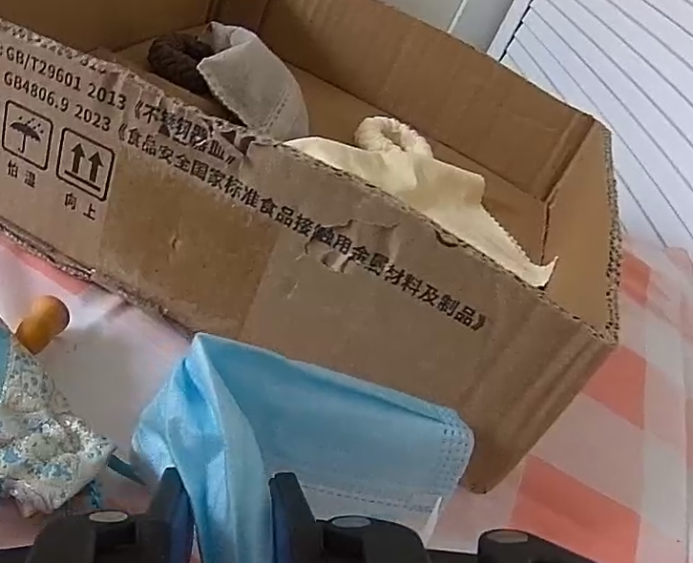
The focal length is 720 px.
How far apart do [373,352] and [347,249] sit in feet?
0.109

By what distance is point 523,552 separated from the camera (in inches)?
3.70

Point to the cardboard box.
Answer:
(350,280)

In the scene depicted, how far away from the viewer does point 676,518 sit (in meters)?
0.261

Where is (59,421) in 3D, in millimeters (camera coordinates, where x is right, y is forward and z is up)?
(-71, 165, -35)

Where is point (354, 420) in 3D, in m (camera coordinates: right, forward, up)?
(0.002, 0.173, -0.034)

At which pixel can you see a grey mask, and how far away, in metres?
(255,83), 0.301 metres

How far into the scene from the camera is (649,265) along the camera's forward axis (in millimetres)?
433

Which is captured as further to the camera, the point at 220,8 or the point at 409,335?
the point at 220,8

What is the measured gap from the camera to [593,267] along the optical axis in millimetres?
244

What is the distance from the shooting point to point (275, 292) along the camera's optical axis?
0.207 metres

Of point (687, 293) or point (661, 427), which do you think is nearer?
point (661, 427)

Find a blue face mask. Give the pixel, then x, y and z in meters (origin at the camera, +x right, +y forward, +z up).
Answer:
(304, 432), at (-0.010, 0.169, -0.036)

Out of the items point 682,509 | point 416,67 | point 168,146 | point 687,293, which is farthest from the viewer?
point 687,293

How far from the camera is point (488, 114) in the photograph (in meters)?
0.402

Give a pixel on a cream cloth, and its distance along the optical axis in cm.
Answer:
[435,189], 33.5 cm

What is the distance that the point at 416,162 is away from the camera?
0.333 m

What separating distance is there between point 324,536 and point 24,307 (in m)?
0.149

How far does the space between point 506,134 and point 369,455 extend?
0.276 metres

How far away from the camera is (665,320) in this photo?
390mm

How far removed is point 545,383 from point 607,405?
0.128 metres
